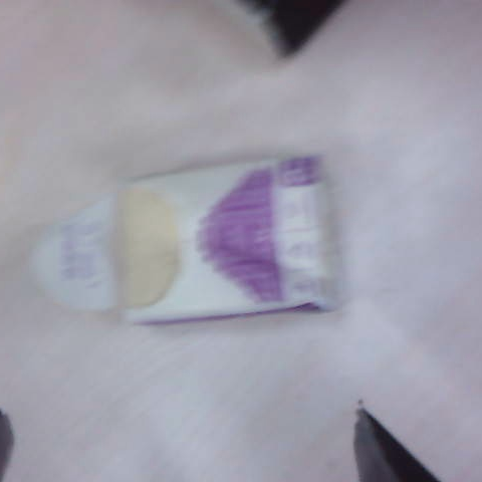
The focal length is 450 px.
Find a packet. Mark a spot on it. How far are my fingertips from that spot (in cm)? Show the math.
Where the fingertips would meet: at (177, 424), depth ≈ 9.5 cm
Packet: at (195, 246), depth ≈ 15.3 cm
Ahead = object depth - fingertip depth = 15.3 - 9.5 = 5.8 cm
Right of the fingertips ≈ 0.0 cm
Down from the fingertips ≈ -3.6 cm
Distance = √(ahead² + right² + down²) = √(5.8² + 0.0² + (-3.6)²) = 6.8 cm
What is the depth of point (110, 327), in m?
0.20
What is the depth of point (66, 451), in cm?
19.8
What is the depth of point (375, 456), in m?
0.08
